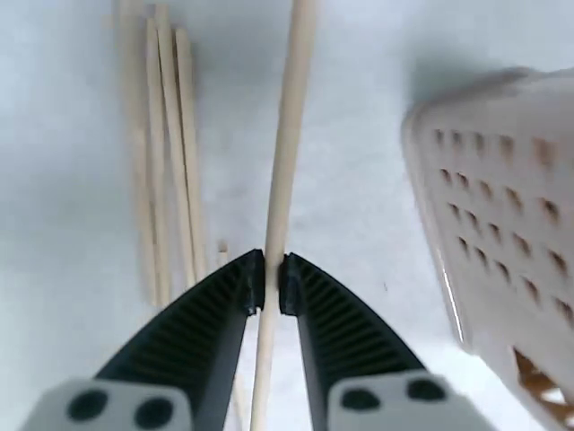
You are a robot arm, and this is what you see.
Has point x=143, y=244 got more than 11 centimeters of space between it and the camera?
yes
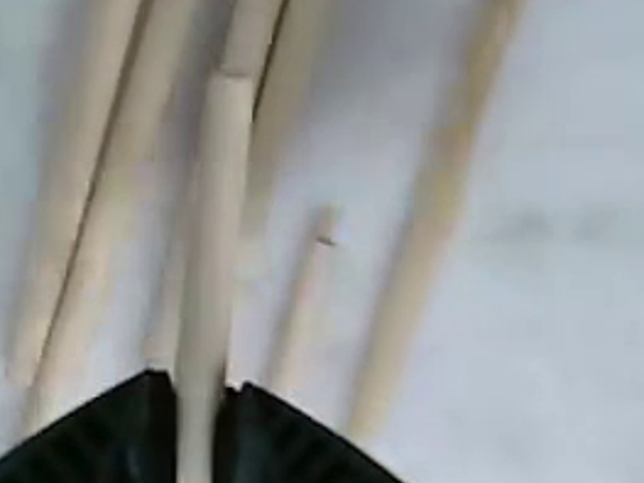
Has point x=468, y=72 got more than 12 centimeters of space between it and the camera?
yes
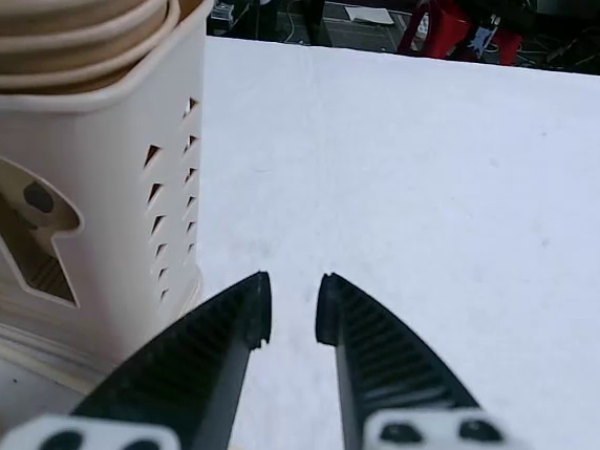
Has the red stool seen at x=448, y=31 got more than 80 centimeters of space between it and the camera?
yes
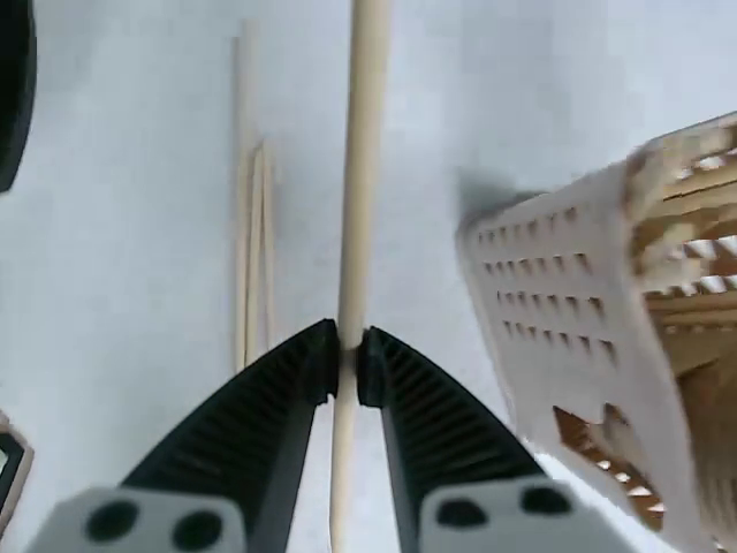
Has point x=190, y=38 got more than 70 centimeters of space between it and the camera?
no
